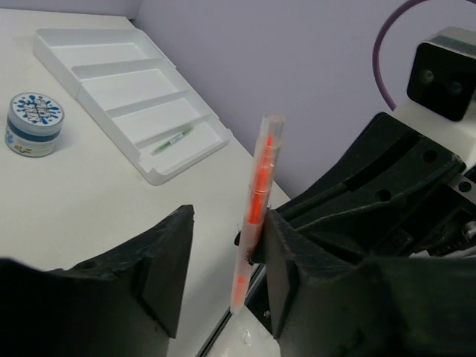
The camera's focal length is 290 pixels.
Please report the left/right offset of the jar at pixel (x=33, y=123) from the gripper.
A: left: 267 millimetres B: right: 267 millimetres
A: left: 267 millimetres
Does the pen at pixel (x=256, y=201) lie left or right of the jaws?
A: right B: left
A: right
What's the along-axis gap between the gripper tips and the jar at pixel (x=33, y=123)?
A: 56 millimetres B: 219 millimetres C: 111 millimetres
B: 219 millimetres
